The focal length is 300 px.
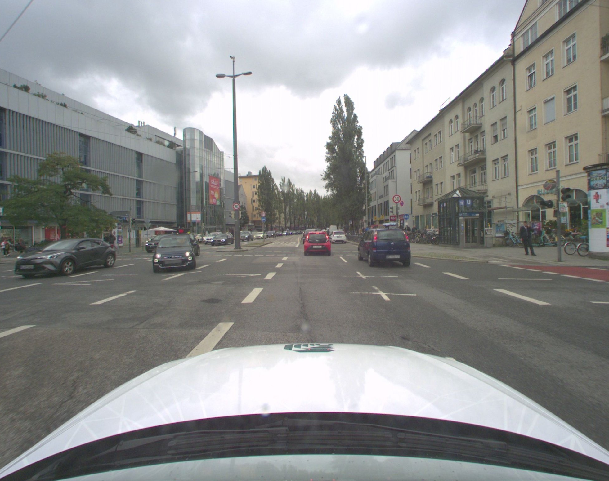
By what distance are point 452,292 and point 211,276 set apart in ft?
24.4

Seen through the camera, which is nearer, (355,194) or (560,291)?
(560,291)

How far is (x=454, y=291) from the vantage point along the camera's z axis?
7.31m

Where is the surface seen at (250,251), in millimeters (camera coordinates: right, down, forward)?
(-3950, 733, 22189)

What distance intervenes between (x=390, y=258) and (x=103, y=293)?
942cm

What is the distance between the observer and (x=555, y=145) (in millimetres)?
28181

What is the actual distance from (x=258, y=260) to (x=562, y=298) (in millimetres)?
11947

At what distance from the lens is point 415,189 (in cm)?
5658

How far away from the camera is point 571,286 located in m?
7.63

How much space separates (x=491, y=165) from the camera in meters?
33.2

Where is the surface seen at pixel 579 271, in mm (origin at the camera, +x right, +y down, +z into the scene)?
(8936, 997, 9817)

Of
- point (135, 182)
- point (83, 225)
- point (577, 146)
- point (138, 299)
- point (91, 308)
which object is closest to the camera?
point (91, 308)

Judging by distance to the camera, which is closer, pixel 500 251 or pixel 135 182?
pixel 500 251

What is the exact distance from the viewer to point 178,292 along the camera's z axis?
299 inches

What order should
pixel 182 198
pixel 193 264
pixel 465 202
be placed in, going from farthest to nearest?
pixel 182 198
pixel 465 202
pixel 193 264

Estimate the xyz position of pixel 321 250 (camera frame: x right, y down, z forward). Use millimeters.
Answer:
(1011, 532, 17575)

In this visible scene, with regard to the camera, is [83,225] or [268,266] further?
[83,225]

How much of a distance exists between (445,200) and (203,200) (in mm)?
58966

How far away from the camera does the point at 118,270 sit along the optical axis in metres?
13.4

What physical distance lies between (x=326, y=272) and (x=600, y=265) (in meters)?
10.4

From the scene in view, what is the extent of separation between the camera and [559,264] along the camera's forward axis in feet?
39.0

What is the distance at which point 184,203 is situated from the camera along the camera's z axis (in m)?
69.7

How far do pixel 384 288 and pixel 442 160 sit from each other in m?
44.7
